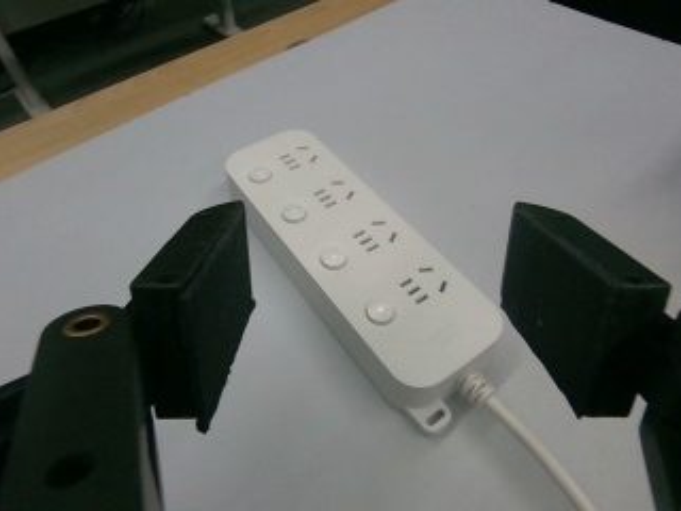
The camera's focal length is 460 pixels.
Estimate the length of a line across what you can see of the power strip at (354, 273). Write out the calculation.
Physical span ≈ 7.2 cm
Edge pixels: (318, 312), (403, 222)
Apparent span = √((403 − 318)² + (312 − 222)²) = 124 px
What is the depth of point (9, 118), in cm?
151.9
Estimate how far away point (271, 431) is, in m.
0.230
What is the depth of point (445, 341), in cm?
22.5
